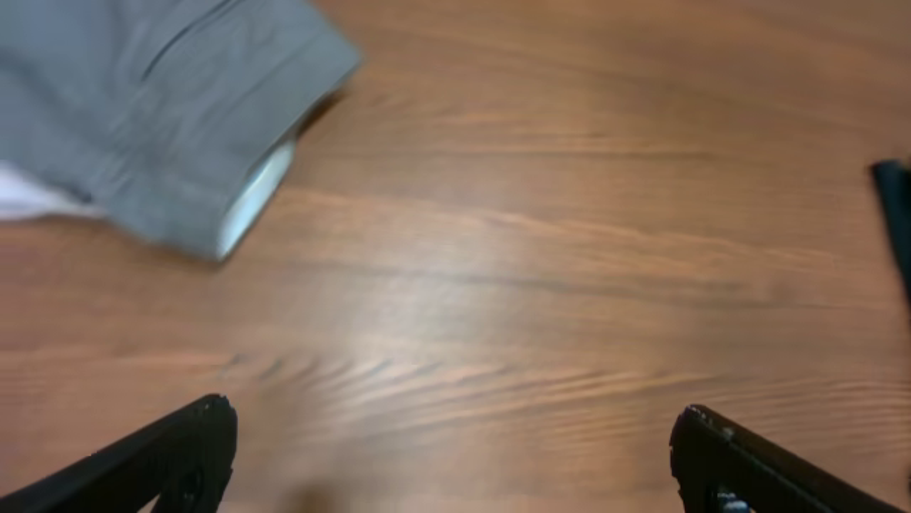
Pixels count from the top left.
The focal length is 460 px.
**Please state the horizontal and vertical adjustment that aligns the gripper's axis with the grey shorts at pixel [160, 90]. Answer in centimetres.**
22.7 cm to the left and 3.3 cm up

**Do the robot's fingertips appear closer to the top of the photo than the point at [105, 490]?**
yes

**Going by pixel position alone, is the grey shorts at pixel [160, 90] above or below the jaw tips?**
above

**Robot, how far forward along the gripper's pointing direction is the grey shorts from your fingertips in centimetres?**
around 30.0 cm

